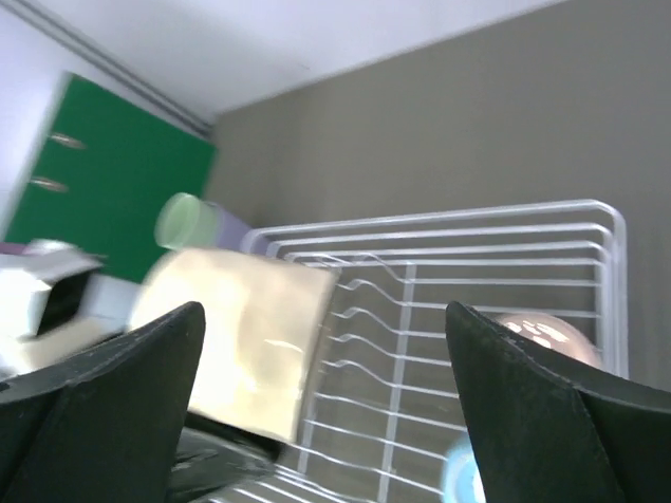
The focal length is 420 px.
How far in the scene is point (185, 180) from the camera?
0.82 meters

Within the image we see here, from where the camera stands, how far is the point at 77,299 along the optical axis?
237mm

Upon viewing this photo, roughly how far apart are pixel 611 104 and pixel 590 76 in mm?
46

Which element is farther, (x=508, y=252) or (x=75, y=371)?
(x=508, y=252)

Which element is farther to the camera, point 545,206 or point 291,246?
point 291,246

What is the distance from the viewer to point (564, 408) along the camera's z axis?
2.85 inches

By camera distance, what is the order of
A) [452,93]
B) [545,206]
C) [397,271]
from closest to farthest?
1. [545,206]
2. [397,271]
3. [452,93]

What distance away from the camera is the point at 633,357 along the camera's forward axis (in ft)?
1.17

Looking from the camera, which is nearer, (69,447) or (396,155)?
(69,447)

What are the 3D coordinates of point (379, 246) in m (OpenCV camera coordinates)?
(0.059, -0.006, 0.551)

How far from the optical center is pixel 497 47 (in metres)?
0.55

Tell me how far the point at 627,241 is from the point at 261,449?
37.6cm

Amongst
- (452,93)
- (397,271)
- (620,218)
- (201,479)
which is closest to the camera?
(201,479)

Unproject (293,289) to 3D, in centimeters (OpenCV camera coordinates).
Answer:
(-1.9, 1.7, 18.9)

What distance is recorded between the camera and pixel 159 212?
784 mm

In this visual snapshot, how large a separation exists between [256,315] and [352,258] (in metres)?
0.39

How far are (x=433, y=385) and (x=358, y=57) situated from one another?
529 millimetres

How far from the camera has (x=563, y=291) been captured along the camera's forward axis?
0.41 meters

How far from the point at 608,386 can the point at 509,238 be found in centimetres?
40.6

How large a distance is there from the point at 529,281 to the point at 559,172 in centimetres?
12.6

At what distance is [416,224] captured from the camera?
0.53 m

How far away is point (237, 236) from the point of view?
0.58 metres

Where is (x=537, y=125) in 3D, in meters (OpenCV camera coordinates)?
(0.235, -0.147, 0.479)
